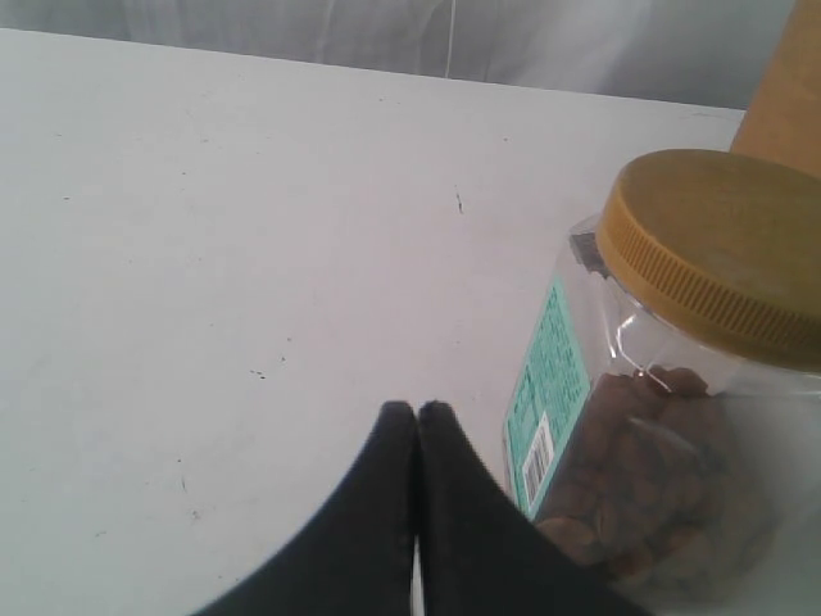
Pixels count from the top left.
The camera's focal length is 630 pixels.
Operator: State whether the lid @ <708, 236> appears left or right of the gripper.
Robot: right
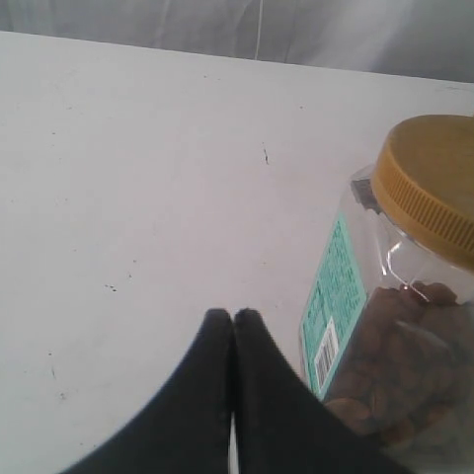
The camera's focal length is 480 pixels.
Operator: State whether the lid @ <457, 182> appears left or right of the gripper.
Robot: right
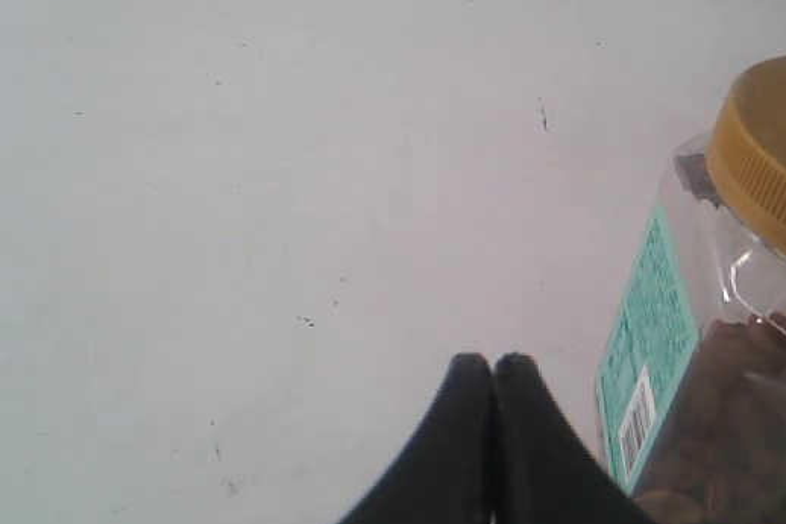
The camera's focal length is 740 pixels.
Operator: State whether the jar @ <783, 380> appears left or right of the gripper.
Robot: right
